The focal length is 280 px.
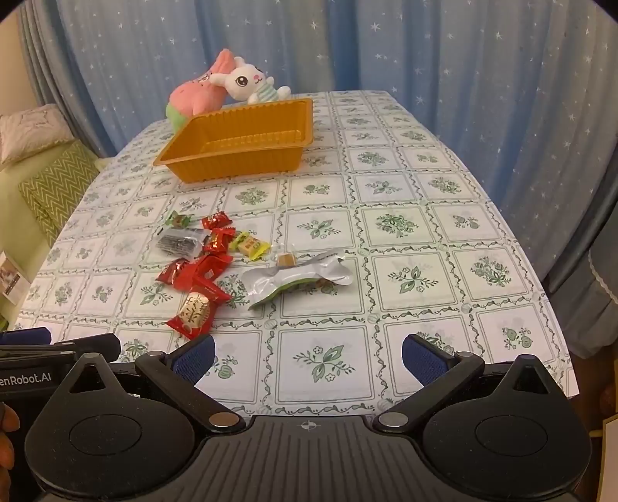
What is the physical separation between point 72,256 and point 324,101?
716 mm

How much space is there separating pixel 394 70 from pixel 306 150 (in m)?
0.536

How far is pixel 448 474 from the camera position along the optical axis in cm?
3.8

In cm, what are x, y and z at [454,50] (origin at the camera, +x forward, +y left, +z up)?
(61.4, -45.0, 66.9)

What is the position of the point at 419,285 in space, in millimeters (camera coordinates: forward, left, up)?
(296, -119, -20)

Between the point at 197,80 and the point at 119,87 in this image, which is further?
the point at 119,87

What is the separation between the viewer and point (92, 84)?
901mm

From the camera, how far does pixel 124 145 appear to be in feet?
3.943

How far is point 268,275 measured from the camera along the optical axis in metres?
0.312

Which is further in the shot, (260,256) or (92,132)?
(92,132)

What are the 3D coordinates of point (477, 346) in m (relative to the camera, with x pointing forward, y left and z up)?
(0.239, -0.164, -0.077)

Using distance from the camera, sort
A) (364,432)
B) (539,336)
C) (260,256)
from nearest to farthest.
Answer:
(364,432)
(539,336)
(260,256)

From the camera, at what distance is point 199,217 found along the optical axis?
0.414m

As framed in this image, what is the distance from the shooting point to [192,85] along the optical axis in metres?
0.573

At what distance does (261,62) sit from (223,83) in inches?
13.22

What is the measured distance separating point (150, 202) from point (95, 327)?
0.846ft

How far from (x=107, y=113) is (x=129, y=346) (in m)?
1.418

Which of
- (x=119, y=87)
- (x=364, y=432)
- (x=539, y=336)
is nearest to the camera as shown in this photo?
(x=364, y=432)

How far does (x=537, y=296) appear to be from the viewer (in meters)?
0.260

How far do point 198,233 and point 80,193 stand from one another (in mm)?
1177

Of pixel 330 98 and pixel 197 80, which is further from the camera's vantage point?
pixel 330 98

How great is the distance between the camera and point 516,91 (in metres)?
0.595

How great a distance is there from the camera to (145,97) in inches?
37.43
